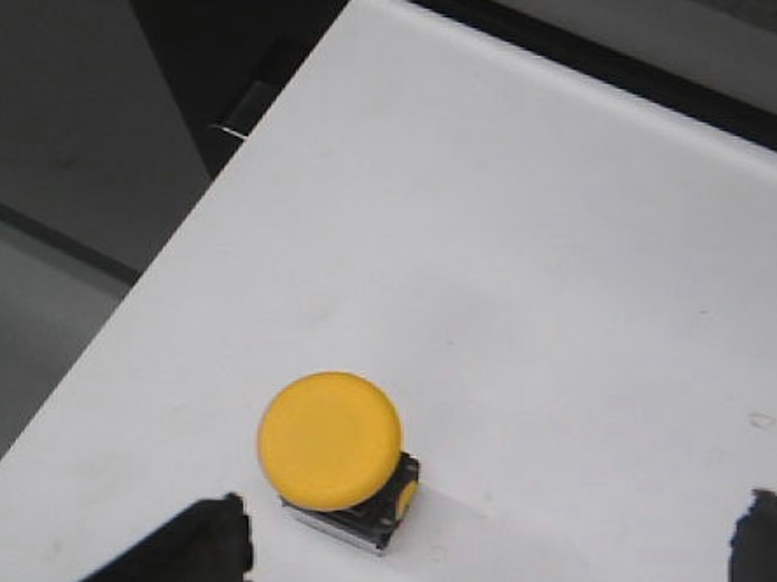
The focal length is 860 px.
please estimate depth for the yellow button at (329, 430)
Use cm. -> Estimated at 22.8 cm.
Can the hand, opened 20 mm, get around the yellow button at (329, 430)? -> no
